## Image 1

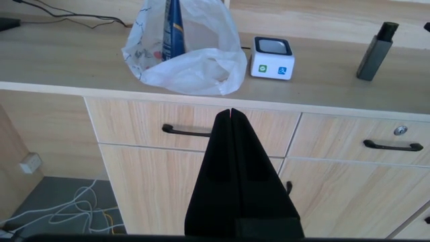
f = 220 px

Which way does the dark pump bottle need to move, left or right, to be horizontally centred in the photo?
left
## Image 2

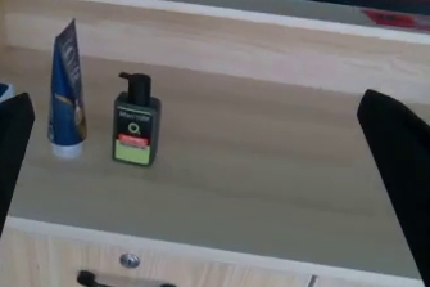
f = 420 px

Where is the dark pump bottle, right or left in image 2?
left
